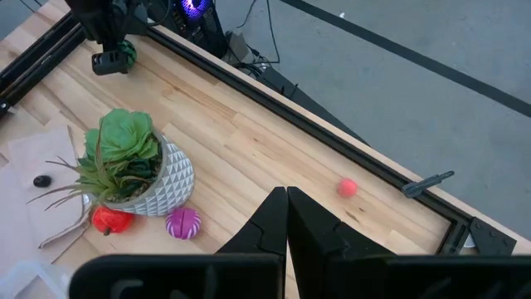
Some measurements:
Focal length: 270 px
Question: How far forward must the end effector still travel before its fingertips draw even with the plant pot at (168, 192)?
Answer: 262mm

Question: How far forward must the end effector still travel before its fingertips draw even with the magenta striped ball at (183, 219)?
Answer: 270mm

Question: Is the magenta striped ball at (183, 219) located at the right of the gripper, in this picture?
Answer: no

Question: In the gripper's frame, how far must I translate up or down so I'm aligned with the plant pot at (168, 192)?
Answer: down: 142mm

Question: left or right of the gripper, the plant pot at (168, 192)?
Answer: left

